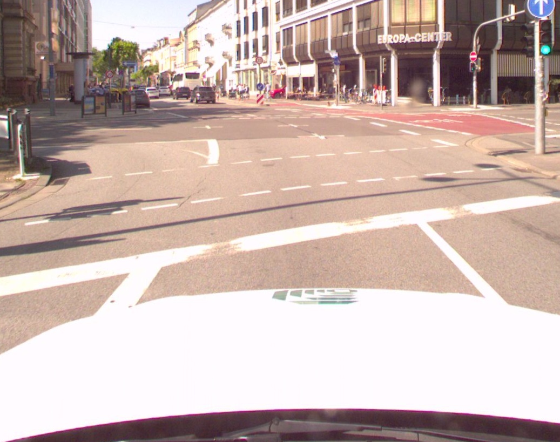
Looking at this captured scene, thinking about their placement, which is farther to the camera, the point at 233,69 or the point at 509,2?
the point at 233,69

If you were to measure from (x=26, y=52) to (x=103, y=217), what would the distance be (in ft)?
135

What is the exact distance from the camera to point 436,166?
10.2m

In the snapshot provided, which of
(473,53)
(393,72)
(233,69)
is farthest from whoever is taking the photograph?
(233,69)

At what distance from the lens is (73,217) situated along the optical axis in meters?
6.97

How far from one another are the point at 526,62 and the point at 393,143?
86.3 feet

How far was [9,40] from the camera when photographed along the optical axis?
126 feet

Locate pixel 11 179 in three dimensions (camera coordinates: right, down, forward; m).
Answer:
(-4.80, -0.77, 9.79)

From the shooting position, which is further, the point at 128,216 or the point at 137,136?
the point at 137,136

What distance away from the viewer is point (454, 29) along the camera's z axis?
1234 inches

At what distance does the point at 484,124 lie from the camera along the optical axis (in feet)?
63.1

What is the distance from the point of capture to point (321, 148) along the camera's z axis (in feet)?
41.9

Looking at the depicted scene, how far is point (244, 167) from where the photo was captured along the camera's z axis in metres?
10.5

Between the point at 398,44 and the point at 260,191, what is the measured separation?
27983 millimetres

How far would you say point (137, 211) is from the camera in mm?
7124

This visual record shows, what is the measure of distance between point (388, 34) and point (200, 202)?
93.6 feet

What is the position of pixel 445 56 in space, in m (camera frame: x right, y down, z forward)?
(11.78, -11.28, 35.13)

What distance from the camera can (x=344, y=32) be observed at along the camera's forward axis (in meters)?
39.0

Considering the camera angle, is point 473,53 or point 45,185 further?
point 473,53

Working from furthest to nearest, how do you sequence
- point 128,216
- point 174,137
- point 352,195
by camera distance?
point 174,137
point 352,195
point 128,216

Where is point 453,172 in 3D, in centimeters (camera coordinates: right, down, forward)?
(317, -85, 944)

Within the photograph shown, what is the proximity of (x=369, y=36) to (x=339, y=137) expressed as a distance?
74.4 feet

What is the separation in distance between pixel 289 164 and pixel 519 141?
7.36m
